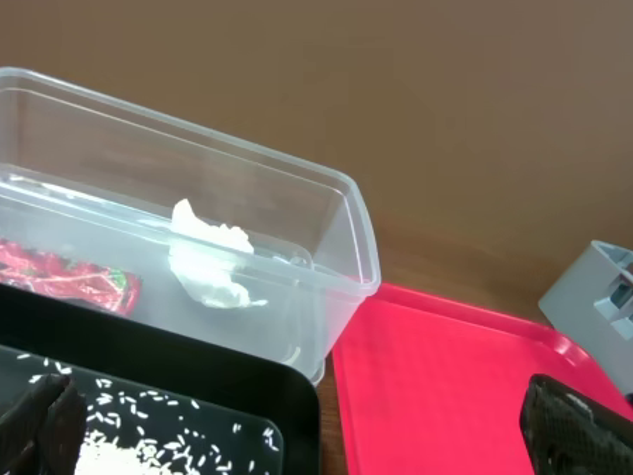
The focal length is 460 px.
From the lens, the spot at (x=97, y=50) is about 21 inches away.
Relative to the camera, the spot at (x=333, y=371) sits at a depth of 14 inches.
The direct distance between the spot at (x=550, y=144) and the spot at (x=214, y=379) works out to 21 inches.
